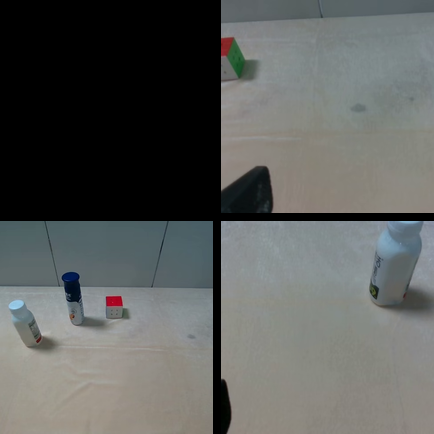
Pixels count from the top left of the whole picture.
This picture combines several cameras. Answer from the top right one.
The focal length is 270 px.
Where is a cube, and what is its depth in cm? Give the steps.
Position in the image: (230, 59)
Endpoints: (233, 37), (233, 79)
Size in pixels = 79 - 37 = 42 px
Actual size ~ 8.0 cm
Depth = focal length * actual size / size in pixels = 270 * 8.0 / 42 = 51.4 cm
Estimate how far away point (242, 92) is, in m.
0.507
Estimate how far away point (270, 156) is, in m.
0.413
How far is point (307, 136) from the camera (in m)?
0.437
